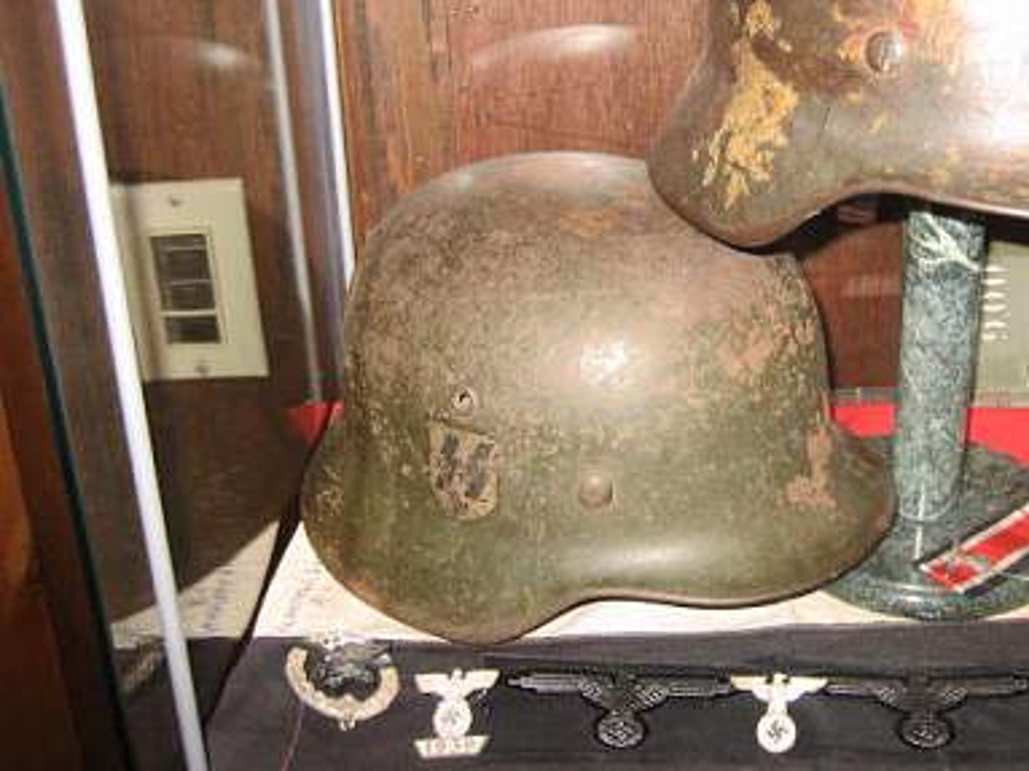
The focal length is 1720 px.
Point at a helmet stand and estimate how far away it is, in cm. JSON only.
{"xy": [941, 447], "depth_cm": 78.6}
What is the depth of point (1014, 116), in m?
0.626
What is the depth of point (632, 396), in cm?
67.9
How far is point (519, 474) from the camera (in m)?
0.684
